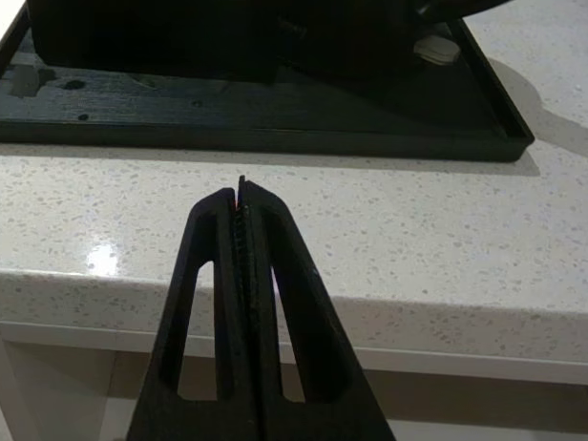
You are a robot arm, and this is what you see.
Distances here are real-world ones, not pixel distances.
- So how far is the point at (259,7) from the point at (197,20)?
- 1.7 inches
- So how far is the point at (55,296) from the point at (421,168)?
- 8.7 inches
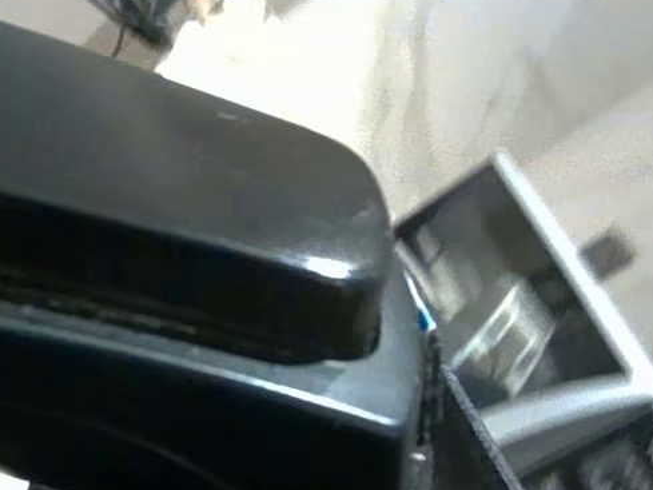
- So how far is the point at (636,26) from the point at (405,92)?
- 13.1 inches
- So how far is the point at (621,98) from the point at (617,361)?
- 36.8 inches
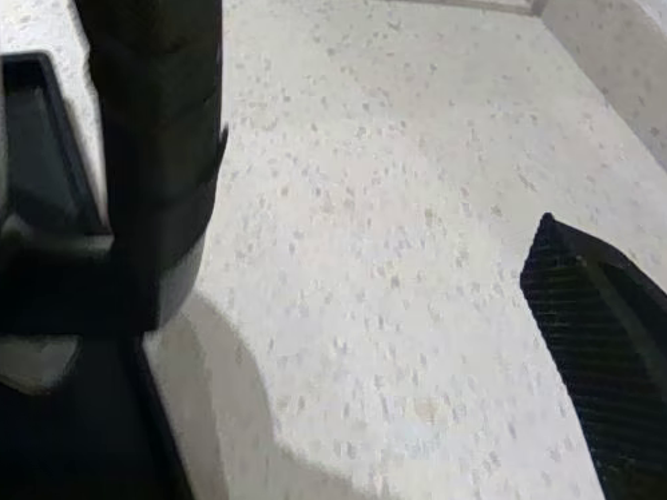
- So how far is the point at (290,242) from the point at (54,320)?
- 4.9 inches
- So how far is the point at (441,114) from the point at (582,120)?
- 2.8 inches
